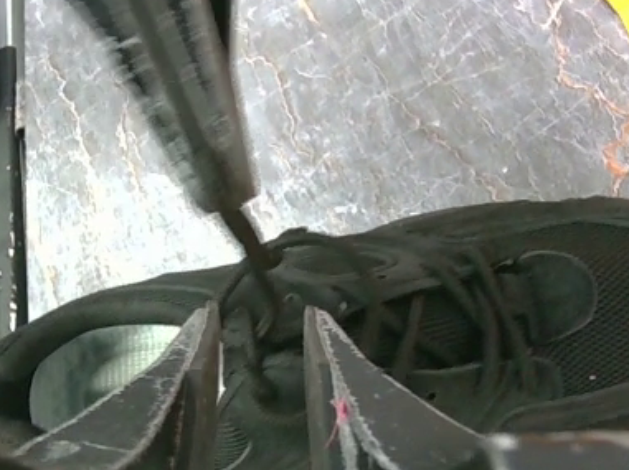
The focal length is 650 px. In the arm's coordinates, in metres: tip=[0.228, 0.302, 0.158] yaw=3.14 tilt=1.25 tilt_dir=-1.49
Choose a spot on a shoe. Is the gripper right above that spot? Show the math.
Shoe: at (595, 312)
Going straight down, the gripper lands at: (296, 359)
Gap right in the image ~ 0.087 m
Gap up in the image ~ 0.016 m
Image right, in the arm's axes = (cos(yaw), sin(yaw)) = (cos(3.14), sin(3.14)) = (-1.000, 0.002)
Image up, in the arm's axes = (-sin(yaw), cos(yaw)) = (-0.002, -1.000)
Move = gap right * image right + gap up * image up = 0.087 * (-1.000, 0.002) + 0.016 * (-0.002, -1.000) = (-0.087, -0.016) m
Goal = tip + move = (0.228, 0.302) + (-0.087, -0.016) = (0.141, 0.286) m
Distance to move = sqrt((-0.087)**2 + (-0.016)**2) = 0.088 m
Lined up (within 0.02 m)? 0.088 >= 0.02, so no
